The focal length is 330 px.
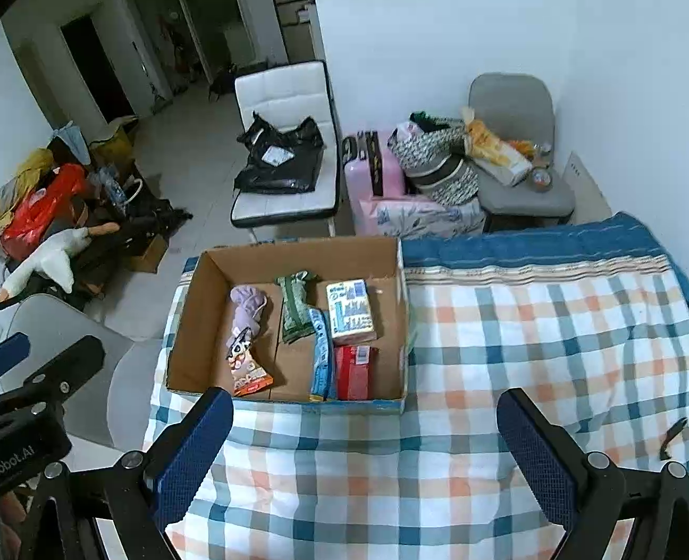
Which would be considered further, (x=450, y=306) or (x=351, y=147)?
(x=351, y=147)

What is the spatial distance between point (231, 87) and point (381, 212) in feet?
10.345

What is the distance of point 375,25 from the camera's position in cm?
92.5

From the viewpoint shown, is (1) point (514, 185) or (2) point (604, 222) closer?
(2) point (604, 222)

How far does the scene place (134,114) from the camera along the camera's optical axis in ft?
10.962

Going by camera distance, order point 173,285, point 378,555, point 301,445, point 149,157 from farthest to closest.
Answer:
point 149,157
point 173,285
point 301,445
point 378,555

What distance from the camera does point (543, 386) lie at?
410 millimetres

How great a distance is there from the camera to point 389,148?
1.190 meters

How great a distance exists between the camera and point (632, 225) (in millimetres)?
514

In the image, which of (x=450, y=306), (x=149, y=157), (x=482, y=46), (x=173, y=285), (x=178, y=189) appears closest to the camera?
(x=450, y=306)

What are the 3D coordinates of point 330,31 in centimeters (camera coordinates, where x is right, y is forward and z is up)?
(-7.0, 95.8, 93.8)

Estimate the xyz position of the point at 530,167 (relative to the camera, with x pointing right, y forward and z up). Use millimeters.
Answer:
(696, 1033, 437)

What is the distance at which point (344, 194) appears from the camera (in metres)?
1.322

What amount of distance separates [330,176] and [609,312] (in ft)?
3.478

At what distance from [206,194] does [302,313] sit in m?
1.876

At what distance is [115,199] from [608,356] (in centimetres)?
236.8

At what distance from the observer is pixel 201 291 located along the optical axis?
51.1 cm

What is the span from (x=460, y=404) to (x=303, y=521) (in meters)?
0.279

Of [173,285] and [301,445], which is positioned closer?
[301,445]

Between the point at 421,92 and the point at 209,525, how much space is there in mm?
1469

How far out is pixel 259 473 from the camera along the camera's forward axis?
394 mm

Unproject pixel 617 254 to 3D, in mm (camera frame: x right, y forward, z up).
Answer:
(555, 490, 63)

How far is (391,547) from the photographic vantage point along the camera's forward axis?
319mm
